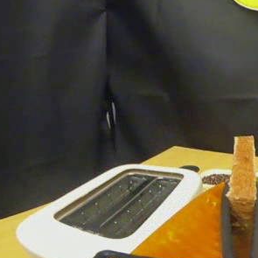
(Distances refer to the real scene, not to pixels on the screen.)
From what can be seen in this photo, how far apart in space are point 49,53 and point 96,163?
0.471 m

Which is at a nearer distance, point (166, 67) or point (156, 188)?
point (156, 188)

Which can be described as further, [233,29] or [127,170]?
[233,29]

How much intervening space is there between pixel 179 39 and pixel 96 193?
66.2 centimetres

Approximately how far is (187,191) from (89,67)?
2.599 feet

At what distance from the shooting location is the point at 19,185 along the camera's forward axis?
87.3cm

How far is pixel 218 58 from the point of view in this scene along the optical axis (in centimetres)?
76.4

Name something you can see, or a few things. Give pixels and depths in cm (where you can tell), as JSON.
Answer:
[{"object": "orange ribbed sheet", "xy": [198, 237]}, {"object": "white toaster", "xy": [110, 214], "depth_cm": 27.9}]

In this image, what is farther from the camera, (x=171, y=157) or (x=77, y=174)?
(x=77, y=174)

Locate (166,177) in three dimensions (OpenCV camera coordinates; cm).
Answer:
(4.2, 6.8, 34.3)

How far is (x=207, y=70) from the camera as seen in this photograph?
0.794 m

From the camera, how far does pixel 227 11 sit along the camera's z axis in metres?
0.711

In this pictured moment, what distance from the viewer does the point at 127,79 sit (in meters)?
1.000

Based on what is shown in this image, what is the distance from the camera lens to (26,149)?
0.881 m

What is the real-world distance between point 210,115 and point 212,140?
0.093 meters

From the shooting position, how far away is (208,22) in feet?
2.473

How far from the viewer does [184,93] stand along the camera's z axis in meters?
0.868

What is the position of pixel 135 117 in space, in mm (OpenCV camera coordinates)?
(22, -46, 1029)
